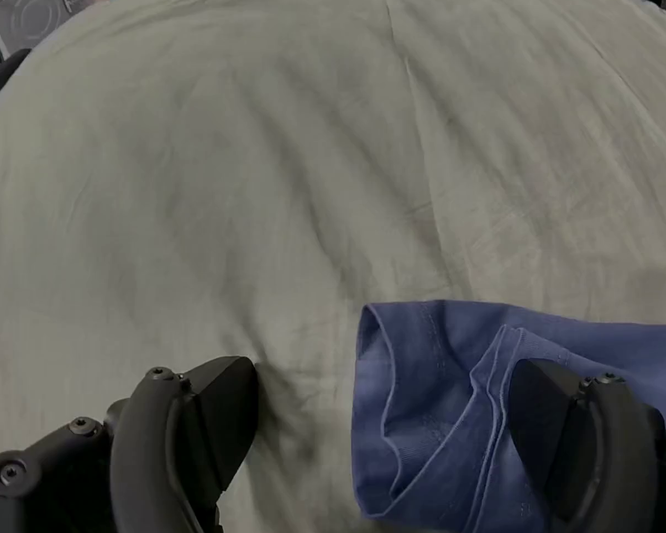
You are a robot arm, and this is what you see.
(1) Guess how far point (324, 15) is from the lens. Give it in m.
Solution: 0.214 m from the camera.
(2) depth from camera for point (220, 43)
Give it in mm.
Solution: Depth: 209 mm.
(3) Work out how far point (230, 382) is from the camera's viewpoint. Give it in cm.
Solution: Around 9.3 cm.
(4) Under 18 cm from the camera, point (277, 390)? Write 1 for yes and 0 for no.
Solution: 1
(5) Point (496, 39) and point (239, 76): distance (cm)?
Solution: It comes to 20.4 cm.
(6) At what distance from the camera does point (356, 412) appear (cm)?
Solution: 9.6 cm, roughly.
